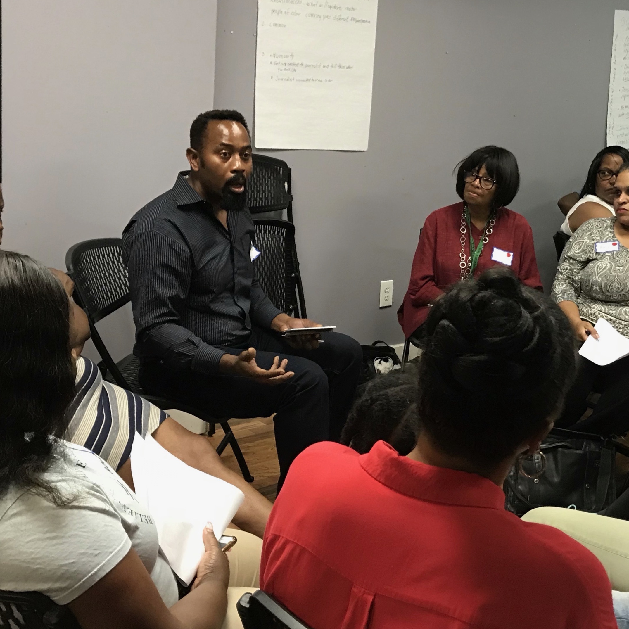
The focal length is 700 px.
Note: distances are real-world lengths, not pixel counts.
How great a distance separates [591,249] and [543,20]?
1.77 meters

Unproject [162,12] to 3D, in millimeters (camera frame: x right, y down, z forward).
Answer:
(-561, -1113, 2630)

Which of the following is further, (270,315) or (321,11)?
(321,11)

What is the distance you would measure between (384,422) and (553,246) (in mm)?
3643

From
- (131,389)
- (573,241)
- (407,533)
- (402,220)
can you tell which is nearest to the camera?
(407,533)

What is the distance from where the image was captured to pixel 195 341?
218 cm

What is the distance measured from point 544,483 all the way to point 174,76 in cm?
199

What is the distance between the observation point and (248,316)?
102 inches

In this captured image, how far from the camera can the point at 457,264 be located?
3.13 metres

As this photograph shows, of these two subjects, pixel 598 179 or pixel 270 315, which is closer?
pixel 270 315

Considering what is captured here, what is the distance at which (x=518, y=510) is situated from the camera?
2.24m

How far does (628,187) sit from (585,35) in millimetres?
1854

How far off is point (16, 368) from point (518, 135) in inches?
149

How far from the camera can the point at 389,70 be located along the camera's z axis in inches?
138

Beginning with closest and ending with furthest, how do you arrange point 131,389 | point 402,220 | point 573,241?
point 131,389
point 573,241
point 402,220

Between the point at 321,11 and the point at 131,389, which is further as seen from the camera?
the point at 321,11

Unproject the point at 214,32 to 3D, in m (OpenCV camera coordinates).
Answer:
(-0.39, -1.10, 2.78)

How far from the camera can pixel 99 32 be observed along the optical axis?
251 centimetres

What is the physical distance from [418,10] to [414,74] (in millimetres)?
296

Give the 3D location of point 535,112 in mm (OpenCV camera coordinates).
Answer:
(1300, -1192, 4195)

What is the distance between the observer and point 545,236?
14.6ft

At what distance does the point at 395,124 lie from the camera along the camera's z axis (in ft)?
11.9

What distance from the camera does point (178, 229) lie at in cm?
229
